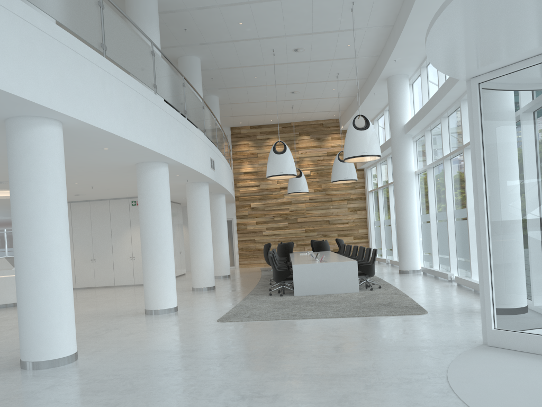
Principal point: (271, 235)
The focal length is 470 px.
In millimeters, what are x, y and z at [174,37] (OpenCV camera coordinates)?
(-2478, -5118, 12106)

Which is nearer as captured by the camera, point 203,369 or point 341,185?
point 203,369

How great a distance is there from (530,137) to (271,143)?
1771 centimetres

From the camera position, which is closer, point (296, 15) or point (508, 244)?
point (508, 244)

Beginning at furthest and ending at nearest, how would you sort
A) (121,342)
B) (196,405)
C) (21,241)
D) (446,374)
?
(121,342) > (21,241) > (446,374) > (196,405)

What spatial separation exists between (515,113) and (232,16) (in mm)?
8026

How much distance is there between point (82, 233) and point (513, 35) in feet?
49.8

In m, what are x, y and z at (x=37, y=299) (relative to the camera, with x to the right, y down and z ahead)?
(-2.85, 0.77, 5.73)

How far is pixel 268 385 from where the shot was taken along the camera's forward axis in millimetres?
4577

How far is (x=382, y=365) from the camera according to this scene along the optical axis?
4.99m

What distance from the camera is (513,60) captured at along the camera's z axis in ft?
16.2

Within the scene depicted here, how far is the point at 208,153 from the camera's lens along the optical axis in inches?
500

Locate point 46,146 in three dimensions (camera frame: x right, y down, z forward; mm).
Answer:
(-2786, -1111, 5833)

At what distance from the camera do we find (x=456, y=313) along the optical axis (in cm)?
755

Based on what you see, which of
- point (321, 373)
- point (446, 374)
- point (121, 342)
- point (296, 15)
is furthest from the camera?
point (296, 15)

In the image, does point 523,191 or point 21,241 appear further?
point 21,241

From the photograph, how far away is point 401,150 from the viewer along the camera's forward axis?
1448 cm

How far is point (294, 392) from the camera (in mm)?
4313

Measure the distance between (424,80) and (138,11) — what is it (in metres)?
8.31

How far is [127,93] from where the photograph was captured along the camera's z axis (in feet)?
24.5

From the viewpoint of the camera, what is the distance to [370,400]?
13.1ft

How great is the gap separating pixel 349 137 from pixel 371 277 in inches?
189

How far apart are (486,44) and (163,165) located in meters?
6.71
